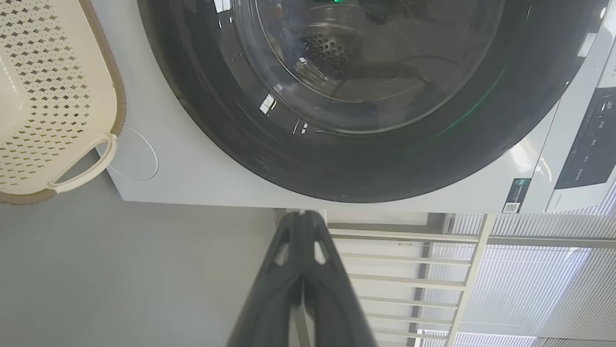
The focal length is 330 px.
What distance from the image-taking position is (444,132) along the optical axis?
384 mm

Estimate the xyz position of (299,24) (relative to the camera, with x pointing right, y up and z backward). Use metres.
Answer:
(-0.010, 0.179, -0.385)

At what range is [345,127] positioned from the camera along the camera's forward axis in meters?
0.42

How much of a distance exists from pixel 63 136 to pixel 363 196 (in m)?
0.39

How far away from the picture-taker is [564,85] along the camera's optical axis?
31.7cm

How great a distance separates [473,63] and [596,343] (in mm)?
2205

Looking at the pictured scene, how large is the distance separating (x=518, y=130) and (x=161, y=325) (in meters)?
0.76

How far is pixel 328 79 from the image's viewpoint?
16.56 inches

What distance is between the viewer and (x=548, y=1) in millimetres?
288

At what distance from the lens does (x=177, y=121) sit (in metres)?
0.45

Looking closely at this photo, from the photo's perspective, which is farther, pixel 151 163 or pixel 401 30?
pixel 151 163

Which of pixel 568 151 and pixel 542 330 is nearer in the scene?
pixel 568 151

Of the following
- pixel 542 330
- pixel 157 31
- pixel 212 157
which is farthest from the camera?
pixel 542 330

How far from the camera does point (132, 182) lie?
53.7 centimetres

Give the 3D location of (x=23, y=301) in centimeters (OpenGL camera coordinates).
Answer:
(-37.0, -16.7, -41.9)

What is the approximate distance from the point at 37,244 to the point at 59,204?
0.06 metres

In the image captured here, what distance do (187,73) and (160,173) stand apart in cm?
21.5

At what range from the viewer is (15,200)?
0.31 meters

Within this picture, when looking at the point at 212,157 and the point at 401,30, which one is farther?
the point at 212,157

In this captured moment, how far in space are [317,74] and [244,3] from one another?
0.395 ft

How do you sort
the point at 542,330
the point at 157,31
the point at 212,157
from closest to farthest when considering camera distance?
the point at 157,31
the point at 212,157
the point at 542,330

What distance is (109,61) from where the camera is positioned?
399 mm

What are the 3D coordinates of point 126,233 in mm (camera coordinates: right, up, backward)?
(-336, -111, -608)
